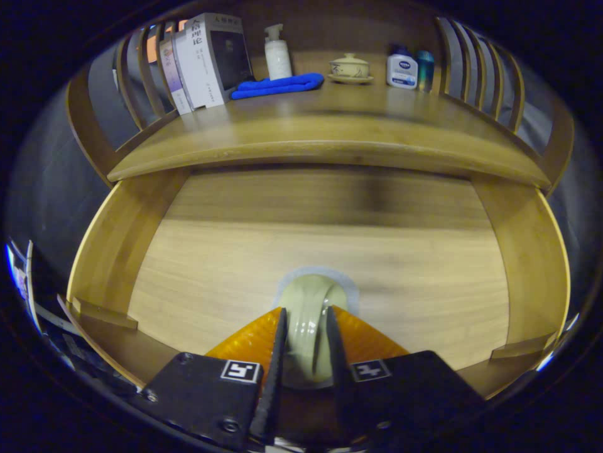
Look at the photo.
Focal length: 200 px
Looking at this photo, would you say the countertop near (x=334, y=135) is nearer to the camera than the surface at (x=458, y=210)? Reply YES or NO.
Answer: YES
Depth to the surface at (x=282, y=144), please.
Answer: 129 mm
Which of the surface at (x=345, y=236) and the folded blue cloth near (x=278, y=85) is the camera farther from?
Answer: the folded blue cloth near (x=278, y=85)
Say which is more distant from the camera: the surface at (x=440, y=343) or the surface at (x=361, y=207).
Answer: the surface at (x=361, y=207)
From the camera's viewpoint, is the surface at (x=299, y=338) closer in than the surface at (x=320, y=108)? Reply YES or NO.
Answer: YES
